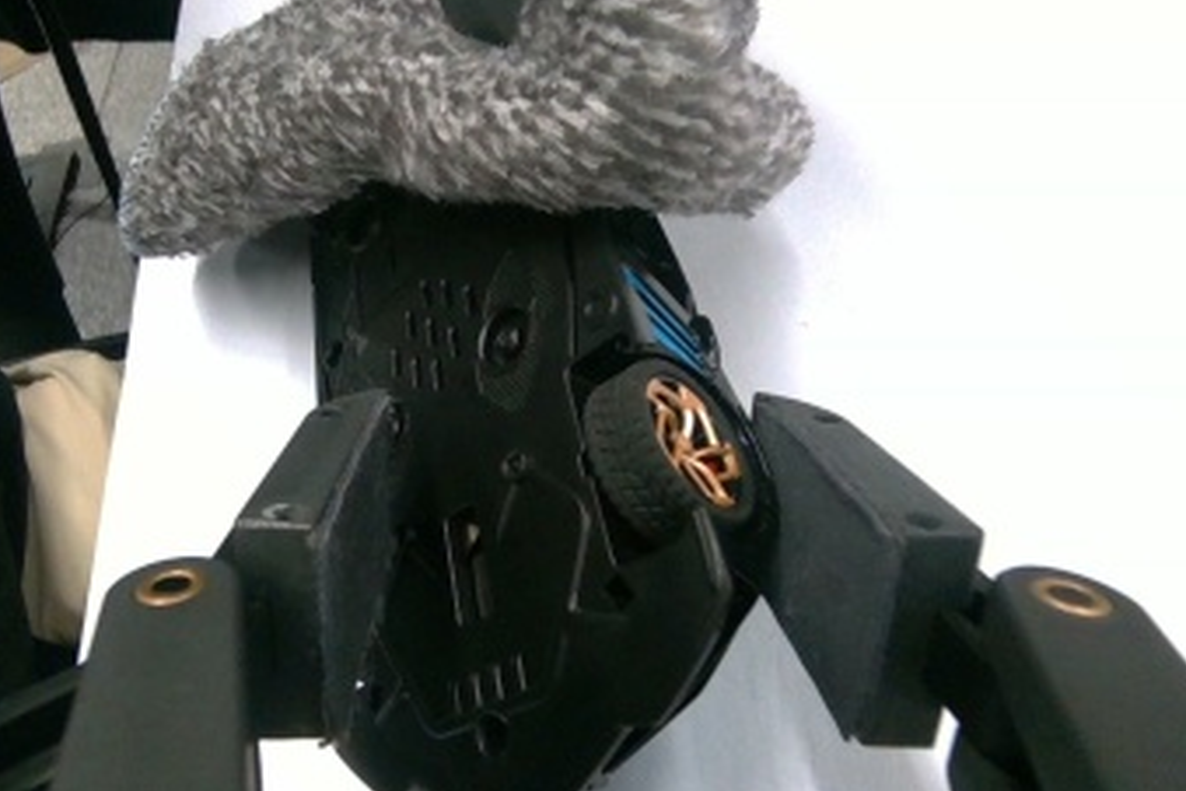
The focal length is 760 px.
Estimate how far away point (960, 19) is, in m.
0.226
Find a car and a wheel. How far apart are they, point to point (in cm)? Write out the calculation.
Car: at (523, 512), depth ≈ 8.1 cm
Wheel: at (662, 449), depth ≈ 7.3 cm
Difference in the image plane ≈ 1.5 cm
Depth difference = 8.1 - 7.3 = 0.8 cm
Distance = sqrt(difference in the image plane^2 + depth difference^2) = sqrt(1.5^2 + 0.8^2) = 1.7 cm
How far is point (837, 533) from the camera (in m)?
0.068
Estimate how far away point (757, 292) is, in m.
0.171
